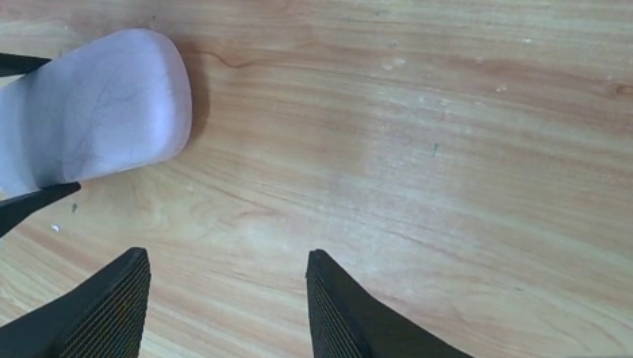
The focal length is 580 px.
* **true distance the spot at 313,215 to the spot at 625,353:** 5 inches
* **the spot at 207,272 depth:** 11 inches
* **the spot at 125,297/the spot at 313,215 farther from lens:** The spot at 313,215
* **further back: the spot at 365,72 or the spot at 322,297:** The spot at 365,72
